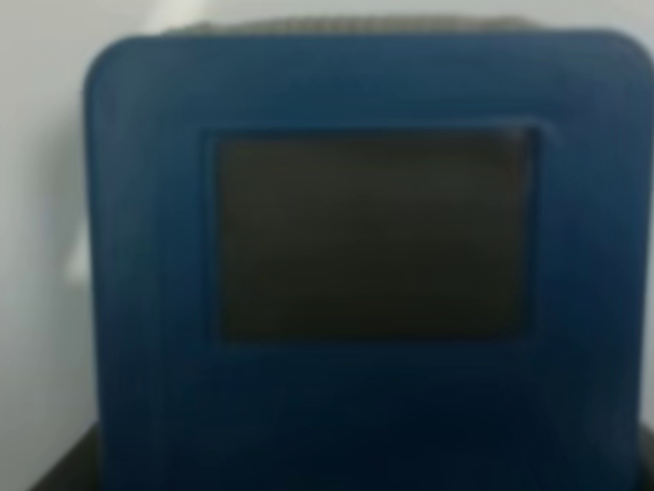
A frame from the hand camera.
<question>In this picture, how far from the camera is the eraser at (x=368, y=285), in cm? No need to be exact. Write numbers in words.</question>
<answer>Nine centimetres</answer>
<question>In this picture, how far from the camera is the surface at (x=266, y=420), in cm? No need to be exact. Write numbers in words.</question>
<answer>Nine centimetres</answer>
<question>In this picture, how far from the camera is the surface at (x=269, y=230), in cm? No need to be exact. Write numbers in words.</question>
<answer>Nine centimetres</answer>
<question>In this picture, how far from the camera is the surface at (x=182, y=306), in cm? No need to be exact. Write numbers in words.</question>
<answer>Nine centimetres</answer>
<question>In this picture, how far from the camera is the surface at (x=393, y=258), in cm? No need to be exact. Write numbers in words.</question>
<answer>Nine centimetres</answer>
